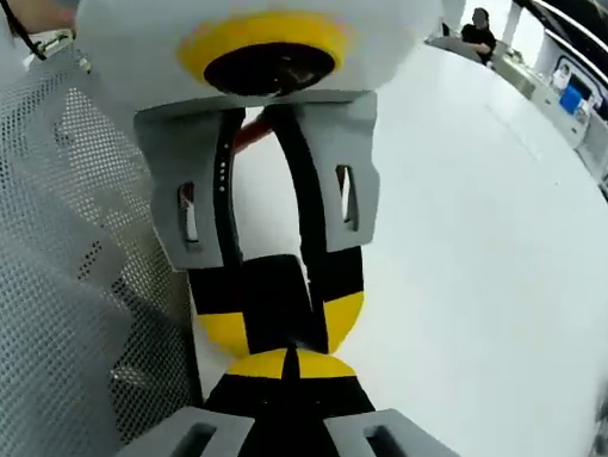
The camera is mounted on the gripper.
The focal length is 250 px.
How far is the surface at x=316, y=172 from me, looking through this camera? Roughly 9.0 centimetres from the viewpoint.
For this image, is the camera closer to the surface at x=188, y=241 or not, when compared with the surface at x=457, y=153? Yes.
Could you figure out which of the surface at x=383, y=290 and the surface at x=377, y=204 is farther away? That would be the surface at x=383, y=290.
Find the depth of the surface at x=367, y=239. Close to 10.1 centimetres.
